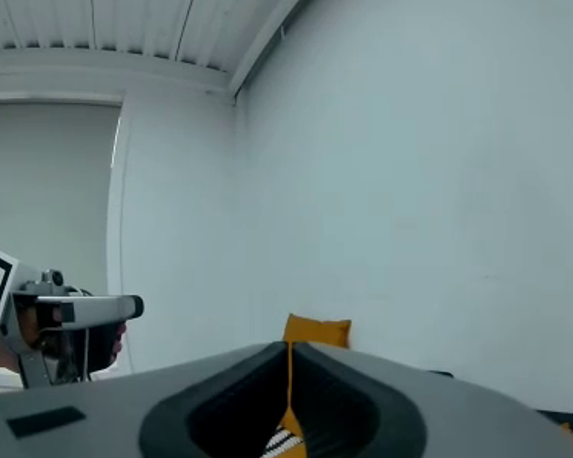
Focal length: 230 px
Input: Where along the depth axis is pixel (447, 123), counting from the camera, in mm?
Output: 583 mm
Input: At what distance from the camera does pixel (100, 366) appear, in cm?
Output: 21.1 cm
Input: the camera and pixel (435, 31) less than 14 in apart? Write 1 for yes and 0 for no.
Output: 0
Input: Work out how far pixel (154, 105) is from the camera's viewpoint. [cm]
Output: 162.2 cm
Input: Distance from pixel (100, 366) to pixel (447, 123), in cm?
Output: 94.0 cm
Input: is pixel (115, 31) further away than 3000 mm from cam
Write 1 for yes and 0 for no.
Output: 0
